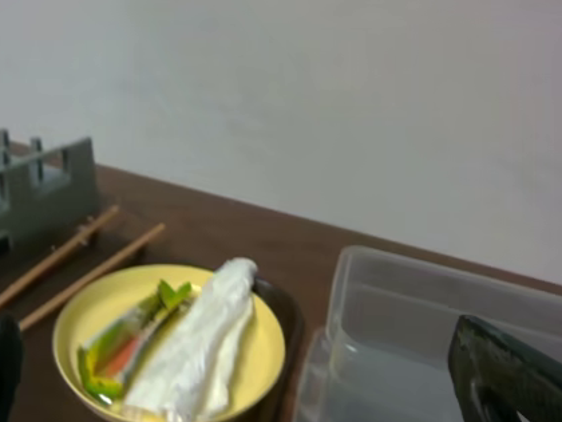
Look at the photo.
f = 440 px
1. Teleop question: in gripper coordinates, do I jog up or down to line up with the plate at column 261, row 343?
Down.
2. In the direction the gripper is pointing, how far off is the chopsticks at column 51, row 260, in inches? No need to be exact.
12 inches.
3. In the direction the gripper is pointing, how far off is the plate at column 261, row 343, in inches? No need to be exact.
8 inches.
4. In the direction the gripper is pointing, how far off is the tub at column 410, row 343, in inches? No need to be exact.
8 inches.
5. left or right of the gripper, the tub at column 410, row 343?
Right.
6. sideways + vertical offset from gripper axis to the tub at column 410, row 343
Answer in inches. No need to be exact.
6 inches to the right; 8 inches down.
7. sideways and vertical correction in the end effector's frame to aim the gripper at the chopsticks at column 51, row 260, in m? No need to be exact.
0.18 metres to the left; 0.17 metres down.
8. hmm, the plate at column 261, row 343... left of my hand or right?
Right.
